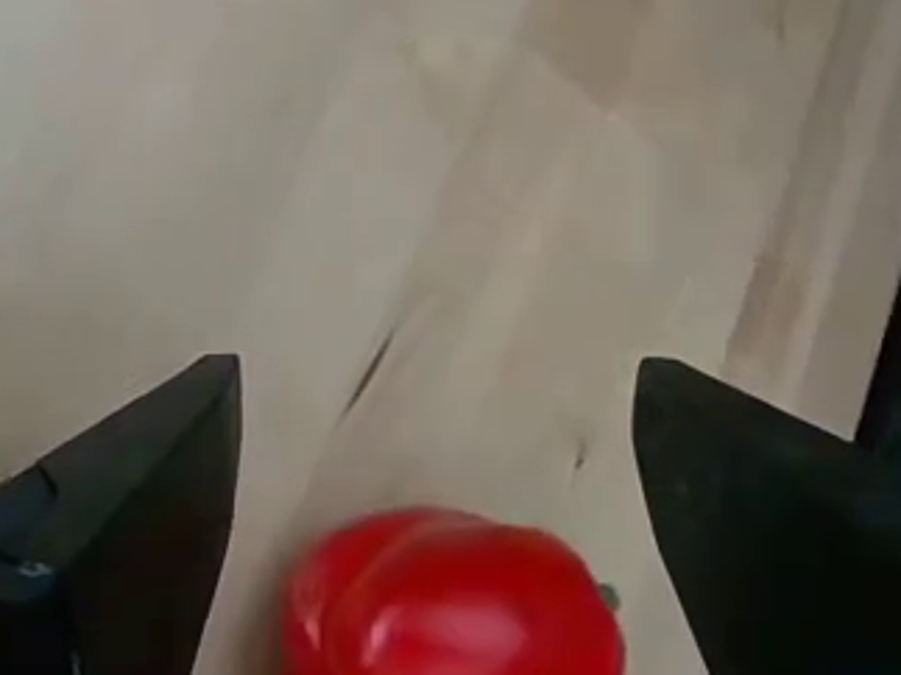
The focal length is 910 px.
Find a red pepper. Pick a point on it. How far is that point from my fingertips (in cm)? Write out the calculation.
Where the fingertips would meet: pixel (416, 395), depth ≈ 11.0 cm
Red pepper: pixel (453, 620), depth ≈ 20.0 cm
Ahead = object depth − fingertip depth = 20.0 − 11.0 = 9.0 cm
Right of the fingertips ≈ 1.7 cm
Down from the fingertips ≈ 6.6 cm
Distance = √(ahead² + right² + down²) = √(9.0² + 1.7² + 6.6²) = 11.3 cm
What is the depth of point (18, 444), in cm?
21.8
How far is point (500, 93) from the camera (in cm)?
29.3
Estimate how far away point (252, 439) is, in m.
0.248
